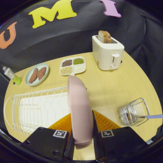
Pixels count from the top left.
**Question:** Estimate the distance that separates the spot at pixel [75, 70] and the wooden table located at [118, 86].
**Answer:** About 27 cm apart.

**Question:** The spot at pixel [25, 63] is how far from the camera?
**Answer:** It's roughly 55 cm from the lens.

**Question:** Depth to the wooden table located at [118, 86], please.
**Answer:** Looks like 33 cm.

